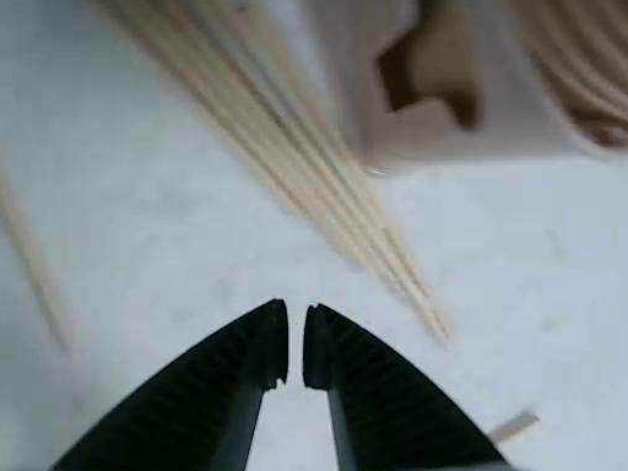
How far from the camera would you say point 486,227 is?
30.1 cm

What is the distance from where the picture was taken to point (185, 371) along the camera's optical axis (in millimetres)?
108

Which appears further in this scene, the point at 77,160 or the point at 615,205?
the point at 615,205

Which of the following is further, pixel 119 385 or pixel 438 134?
pixel 119 385

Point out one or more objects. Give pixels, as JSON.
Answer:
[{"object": "basket", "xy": [454, 88]}]

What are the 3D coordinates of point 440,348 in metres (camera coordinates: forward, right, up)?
(0.300, 0.068, -0.061)

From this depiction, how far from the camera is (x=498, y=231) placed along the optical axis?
0.303 metres

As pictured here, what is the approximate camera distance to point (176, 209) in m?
0.259

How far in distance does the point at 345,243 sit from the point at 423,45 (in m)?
0.122

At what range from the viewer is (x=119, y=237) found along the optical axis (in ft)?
0.832

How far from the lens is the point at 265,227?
0.270m

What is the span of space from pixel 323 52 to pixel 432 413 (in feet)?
0.694

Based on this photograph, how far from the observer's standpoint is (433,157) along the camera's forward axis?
0.220 meters

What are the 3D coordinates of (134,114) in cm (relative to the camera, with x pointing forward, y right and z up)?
(25.1, -8.1, 5.5)

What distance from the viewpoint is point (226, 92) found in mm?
261

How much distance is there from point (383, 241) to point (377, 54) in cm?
10.1

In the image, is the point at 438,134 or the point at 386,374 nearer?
the point at 386,374

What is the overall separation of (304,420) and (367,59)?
0.177 m
